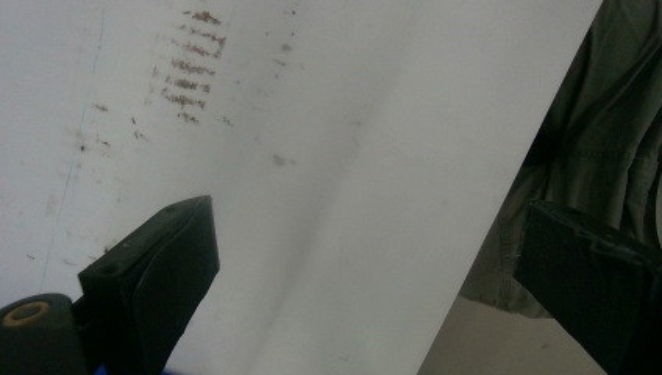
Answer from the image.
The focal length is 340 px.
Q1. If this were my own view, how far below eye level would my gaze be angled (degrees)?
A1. 79 deg

